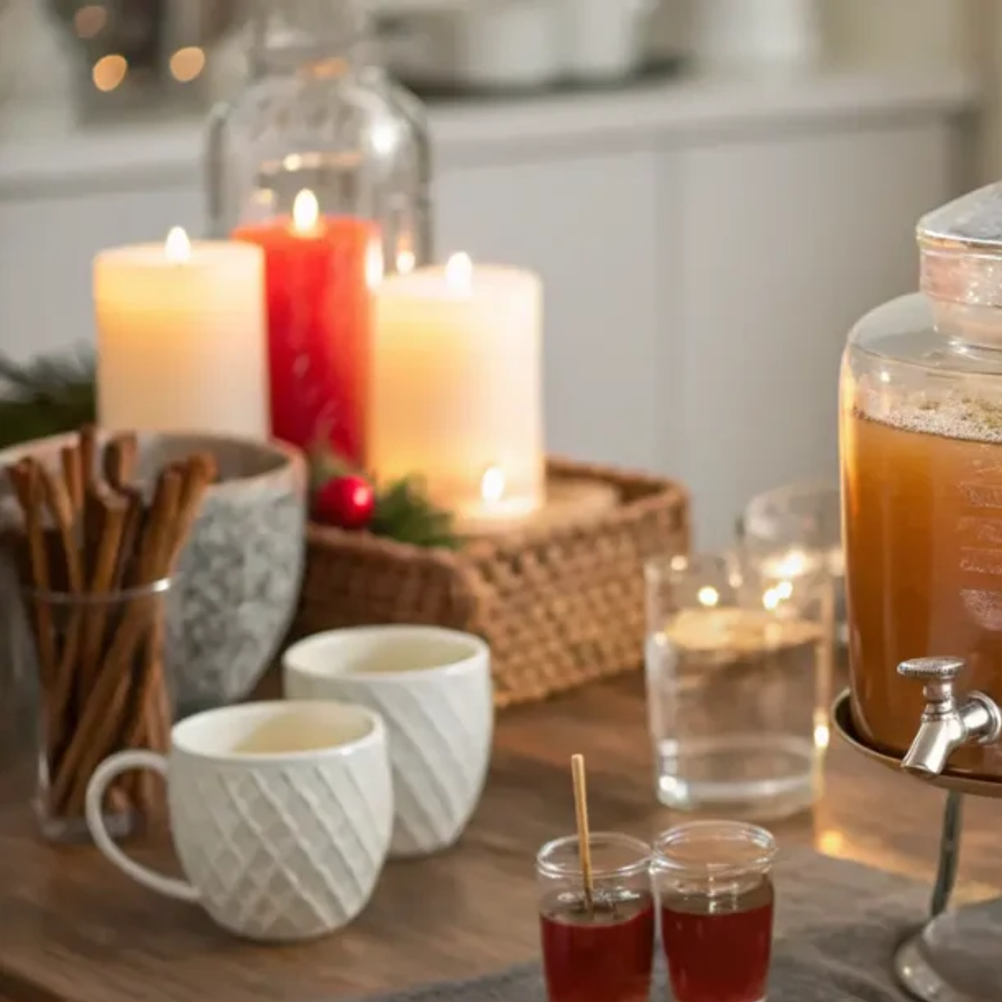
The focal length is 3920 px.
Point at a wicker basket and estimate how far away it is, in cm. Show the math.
Location: (513, 583)
Edges: (298, 608), (689, 547)
Apparent span = √((689 - 298)² + (608 - 547)²) = 396 px
Actual span ≈ 19.9 cm
Distance from the camera = focal length × actual span / apparent span = 3920 × 19.9 / 396 = 197.0 cm
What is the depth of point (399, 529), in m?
1.97
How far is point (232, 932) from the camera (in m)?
1.66
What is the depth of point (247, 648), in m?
1.88
